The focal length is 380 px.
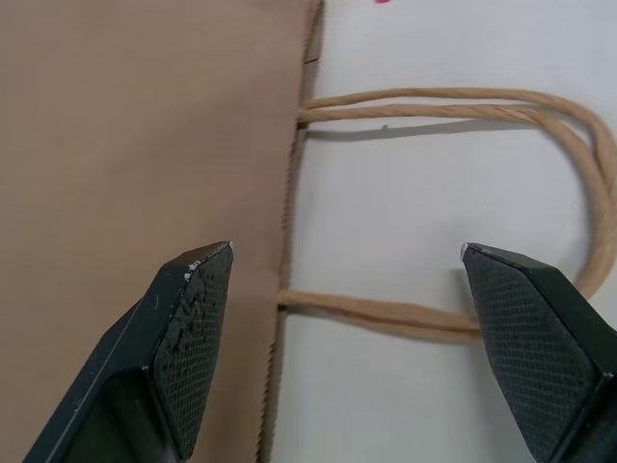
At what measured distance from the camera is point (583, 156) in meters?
0.102

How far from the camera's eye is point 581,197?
0.100 m

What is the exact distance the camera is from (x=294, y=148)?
0.149 m

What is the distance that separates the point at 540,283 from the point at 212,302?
0.067 metres

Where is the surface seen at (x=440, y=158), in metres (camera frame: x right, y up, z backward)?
(0.042, 0.023, -0.120)

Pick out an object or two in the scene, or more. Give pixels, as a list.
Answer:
- bag (145, 145)

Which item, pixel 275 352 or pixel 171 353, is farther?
pixel 275 352

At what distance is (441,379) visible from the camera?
9.9cm

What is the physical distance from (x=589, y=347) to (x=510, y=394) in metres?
0.025

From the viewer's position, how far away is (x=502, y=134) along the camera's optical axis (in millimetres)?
114

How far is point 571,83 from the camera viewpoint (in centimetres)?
10.8

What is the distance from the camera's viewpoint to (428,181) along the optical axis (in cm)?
12.0

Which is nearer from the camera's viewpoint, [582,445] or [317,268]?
[582,445]

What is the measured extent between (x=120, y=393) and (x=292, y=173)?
0.338ft

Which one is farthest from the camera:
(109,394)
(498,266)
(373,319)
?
(373,319)

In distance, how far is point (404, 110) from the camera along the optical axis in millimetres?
131

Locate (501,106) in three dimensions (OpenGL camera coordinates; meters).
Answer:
(0.059, 0.039, -0.115)
